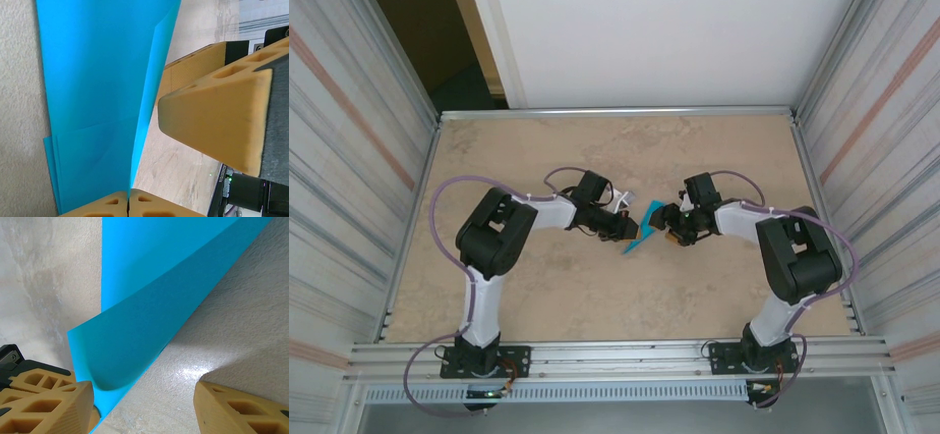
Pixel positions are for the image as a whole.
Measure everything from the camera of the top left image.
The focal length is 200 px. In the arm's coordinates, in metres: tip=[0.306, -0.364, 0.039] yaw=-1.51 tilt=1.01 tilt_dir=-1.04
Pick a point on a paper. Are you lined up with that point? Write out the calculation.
Paper: at (101, 78)
Going straight down, the gripper lands at: (102, 190)
Offset right in the image ~ -0.004 m
Offset up in the image ~ 0.055 m
Image right, in the arm's axes = (cos(yaw), sin(yaw)) = (cos(-1.51), sin(-1.51)) = (0.061, -0.998)
Image up, in the arm's axes = (-sin(yaw), cos(yaw)) = (0.998, 0.061)
Move = offset right * image right + offset up * image up = -0.004 * (0.061, -0.998) + 0.055 * (0.998, 0.061) = (0.055, 0.007) m
New position = tip + move = (0.306, -0.364) + (0.055, 0.007) = (0.361, -0.357) m
Distance to move = sqrt(0.055**2 + 0.007**2) = 0.055 m
Lined up (within 0.02 m)? 0.055 >= 0.02, so no
